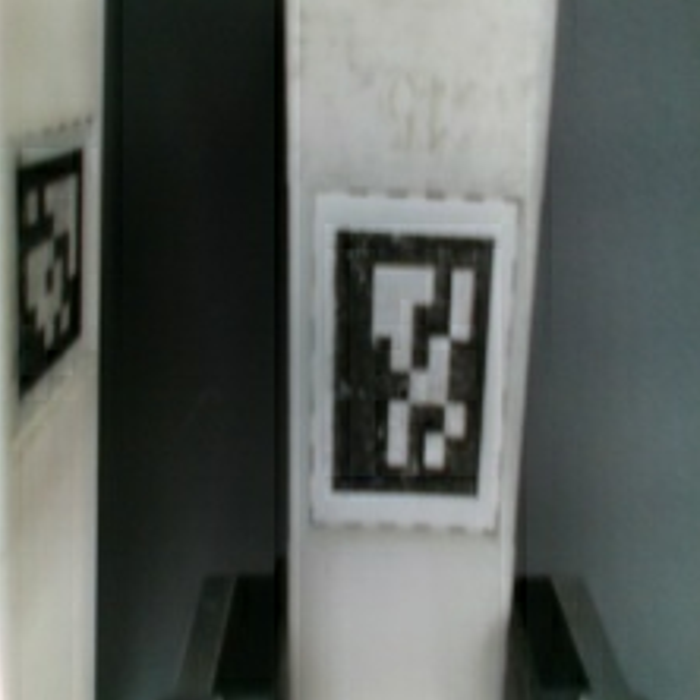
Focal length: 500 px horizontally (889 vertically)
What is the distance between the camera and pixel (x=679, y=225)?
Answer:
10.6 cm, roughly.
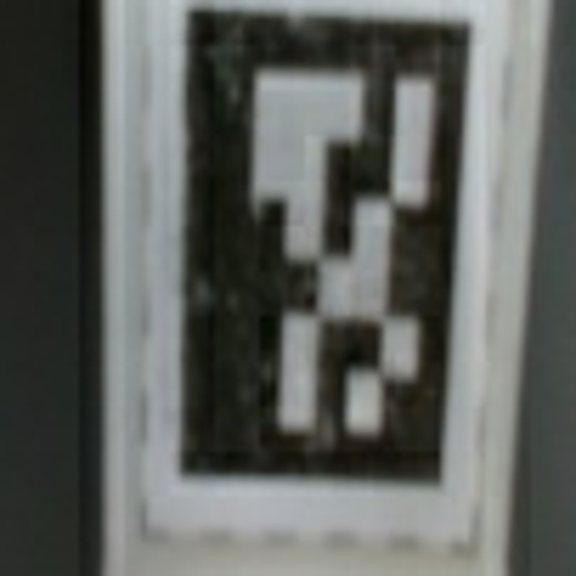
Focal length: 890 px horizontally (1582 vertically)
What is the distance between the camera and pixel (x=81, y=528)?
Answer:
15.5 cm, roughly.
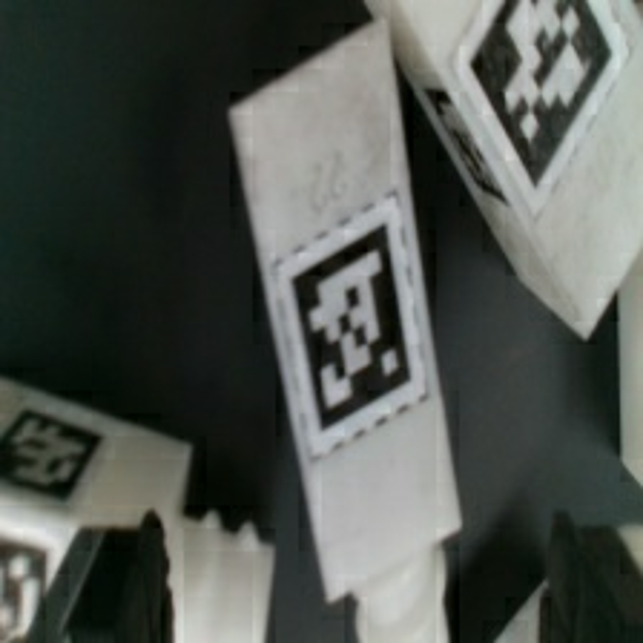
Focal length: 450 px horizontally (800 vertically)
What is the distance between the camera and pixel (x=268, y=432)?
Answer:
12.6 cm, roughly.
